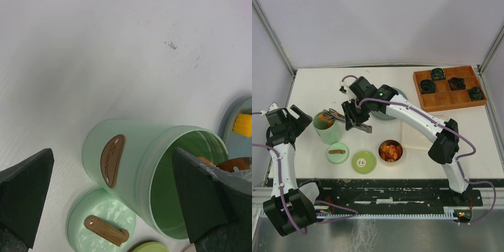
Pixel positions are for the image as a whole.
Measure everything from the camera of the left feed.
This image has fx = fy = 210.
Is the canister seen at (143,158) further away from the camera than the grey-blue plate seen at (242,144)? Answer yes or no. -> no
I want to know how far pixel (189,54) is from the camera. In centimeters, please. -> around 38.0 cm
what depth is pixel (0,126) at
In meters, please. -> around 0.232 m
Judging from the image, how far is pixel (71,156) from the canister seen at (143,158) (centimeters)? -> around 13.9 cm
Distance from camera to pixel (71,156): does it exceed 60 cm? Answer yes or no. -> no
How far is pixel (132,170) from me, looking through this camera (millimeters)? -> around 182 mm
